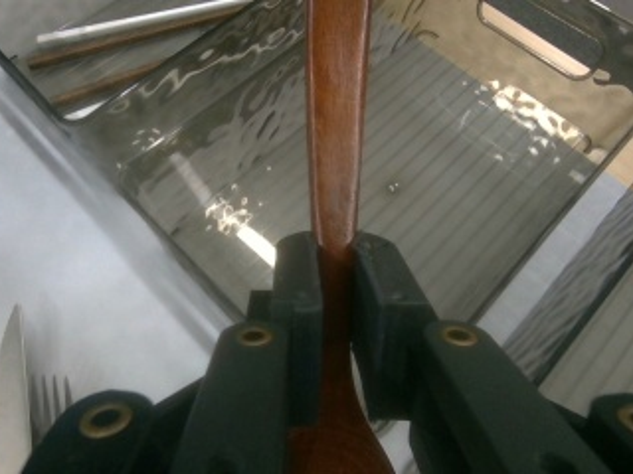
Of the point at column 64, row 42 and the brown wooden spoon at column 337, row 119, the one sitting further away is the point at column 64, row 42.
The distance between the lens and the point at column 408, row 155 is 29 centimeters.
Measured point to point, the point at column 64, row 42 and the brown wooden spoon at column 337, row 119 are 30 centimeters apart.
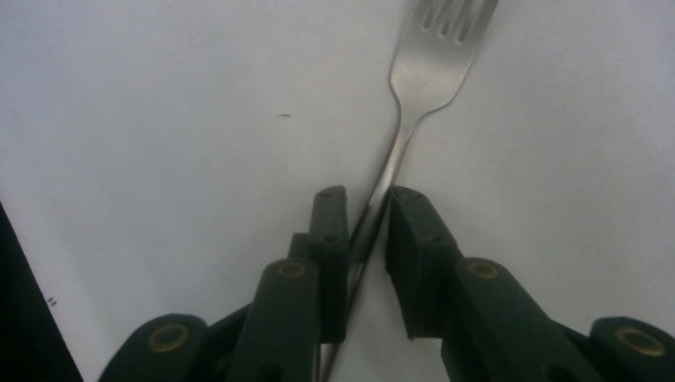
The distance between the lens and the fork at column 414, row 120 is 11 centimeters.
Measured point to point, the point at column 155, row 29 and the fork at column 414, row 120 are 9 centimeters apart.
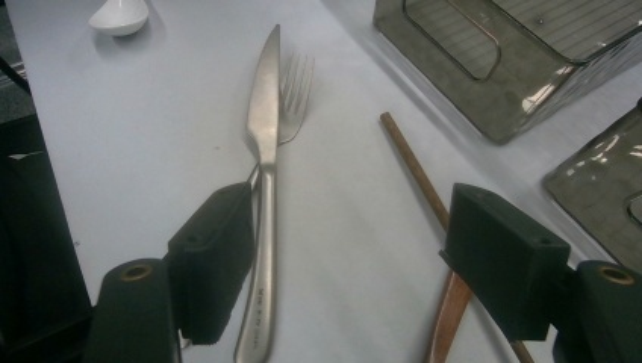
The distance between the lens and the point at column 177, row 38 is 27 centimeters.
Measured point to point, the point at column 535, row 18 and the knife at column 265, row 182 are 28 centimeters apart.
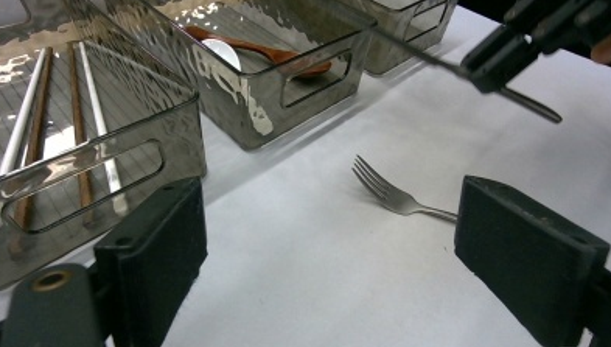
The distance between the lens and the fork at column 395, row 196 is 27 centimeters.
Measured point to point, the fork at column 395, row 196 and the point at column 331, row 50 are 13 centimeters apart.
